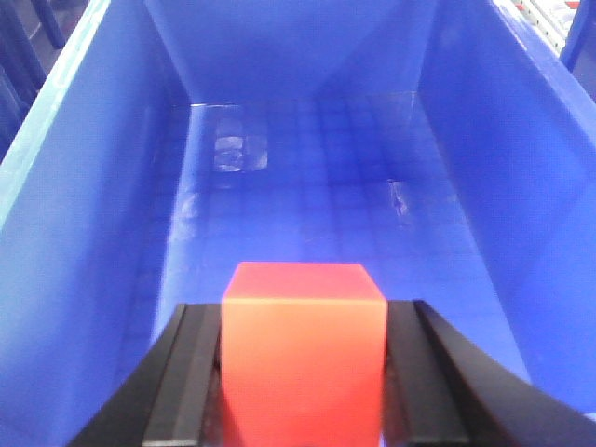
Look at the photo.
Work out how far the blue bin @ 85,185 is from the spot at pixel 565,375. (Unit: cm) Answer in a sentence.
Measured point to point, the blue bin @ 85,185 and the spot at pixel 565,375 are 34.4 centimeters apart.
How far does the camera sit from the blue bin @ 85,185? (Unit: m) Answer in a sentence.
Seen from the camera, the blue bin @ 85,185 lies at a depth of 0.323 meters.
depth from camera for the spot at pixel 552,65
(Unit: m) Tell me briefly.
The spot at pixel 552,65 sits 0.311 meters from the camera.
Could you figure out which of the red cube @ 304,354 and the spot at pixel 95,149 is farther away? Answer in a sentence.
Checking the red cube @ 304,354 against the spot at pixel 95,149, the farther from the camera turns out to be the spot at pixel 95,149.
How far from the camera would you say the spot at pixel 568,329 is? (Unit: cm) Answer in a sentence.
Relative to the camera, the spot at pixel 568,329 sits at a depth of 29.2 centimeters.
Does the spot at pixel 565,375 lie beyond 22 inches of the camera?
No
